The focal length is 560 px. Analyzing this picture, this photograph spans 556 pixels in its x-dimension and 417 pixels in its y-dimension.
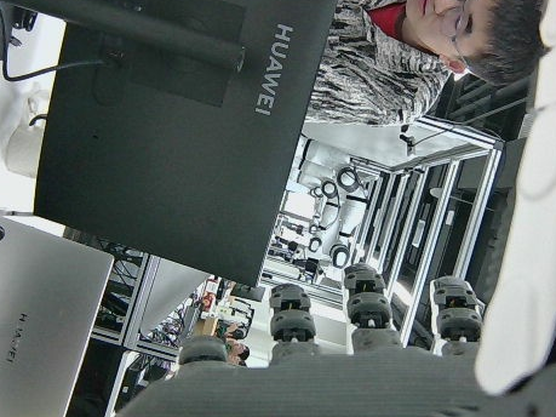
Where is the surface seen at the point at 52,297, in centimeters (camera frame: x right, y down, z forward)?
(-32.0, 12.7, 82.9)

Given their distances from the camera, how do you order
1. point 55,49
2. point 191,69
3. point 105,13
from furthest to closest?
point 55,49
point 191,69
point 105,13

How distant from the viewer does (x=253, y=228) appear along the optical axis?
69.9 centimetres

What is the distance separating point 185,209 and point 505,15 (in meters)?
0.70

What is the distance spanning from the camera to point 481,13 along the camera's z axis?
1.03 m

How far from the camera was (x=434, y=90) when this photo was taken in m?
1.32

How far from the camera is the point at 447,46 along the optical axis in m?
1.14

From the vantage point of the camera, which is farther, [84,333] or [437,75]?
[437,75]

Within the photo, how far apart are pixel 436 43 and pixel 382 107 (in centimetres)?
19.9

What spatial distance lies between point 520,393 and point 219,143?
2.046 feet

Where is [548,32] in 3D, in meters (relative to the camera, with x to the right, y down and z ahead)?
(0.053, -0.035, 0.107)

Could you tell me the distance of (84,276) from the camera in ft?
2.68

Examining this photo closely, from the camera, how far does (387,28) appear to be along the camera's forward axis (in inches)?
49.73

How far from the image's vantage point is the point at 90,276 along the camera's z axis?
0.81m

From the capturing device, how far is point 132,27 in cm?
60.3

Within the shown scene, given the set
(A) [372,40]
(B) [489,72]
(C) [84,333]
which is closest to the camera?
(C) [84,333]

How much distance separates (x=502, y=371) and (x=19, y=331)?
0.87 metres

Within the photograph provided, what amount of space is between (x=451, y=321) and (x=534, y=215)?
10.6 centimetres

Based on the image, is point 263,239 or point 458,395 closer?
point 458,395

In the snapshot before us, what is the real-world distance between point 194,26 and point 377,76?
700 millimetres

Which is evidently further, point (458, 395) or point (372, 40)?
point (372, 40)

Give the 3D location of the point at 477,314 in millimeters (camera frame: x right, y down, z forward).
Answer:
(76, 40, 209)

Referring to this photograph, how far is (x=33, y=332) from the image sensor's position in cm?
83.4
